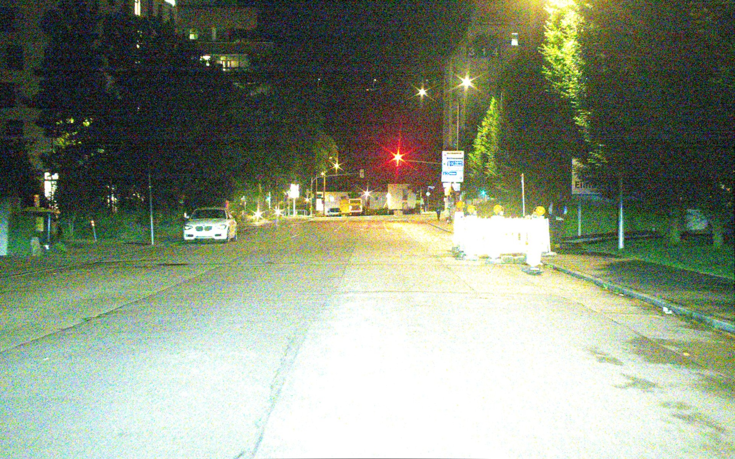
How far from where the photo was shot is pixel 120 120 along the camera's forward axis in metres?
57.0

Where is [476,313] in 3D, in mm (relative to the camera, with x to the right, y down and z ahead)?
(1500, 1186, 17754)

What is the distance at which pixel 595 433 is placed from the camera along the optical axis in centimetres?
866

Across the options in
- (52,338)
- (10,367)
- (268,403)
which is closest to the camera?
(268,403)

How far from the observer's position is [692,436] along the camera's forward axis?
8674 mm

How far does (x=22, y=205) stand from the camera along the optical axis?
3680 centimetres

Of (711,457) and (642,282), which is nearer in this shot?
(711,457)

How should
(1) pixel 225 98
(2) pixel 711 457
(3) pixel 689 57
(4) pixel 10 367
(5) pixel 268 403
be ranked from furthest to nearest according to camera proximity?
(1) pixel 225 98 → (3) pixel 689 57 → (4) pixel 10 367 → (5) pixel 268 403 → (2) pixel 711 457

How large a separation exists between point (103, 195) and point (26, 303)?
32496 mm

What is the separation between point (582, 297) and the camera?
2092cm

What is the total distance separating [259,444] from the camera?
26.7 ft

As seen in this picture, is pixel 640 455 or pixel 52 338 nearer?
pixel 640 455

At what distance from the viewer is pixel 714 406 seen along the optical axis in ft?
33.0

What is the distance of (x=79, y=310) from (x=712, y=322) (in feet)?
28.2

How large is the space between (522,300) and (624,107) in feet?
44.0

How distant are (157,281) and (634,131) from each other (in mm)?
11586

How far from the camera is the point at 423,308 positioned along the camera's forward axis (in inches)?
725

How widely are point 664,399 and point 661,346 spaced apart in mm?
3847

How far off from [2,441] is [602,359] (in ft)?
21.4

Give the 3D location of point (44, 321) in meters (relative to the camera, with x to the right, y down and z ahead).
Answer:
(-4.02, 1.20, 16.44)

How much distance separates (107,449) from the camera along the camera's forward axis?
786 cm

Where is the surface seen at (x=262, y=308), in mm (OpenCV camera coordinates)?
(-1410, 1144, 17943)

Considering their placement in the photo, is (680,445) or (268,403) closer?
(680,445)
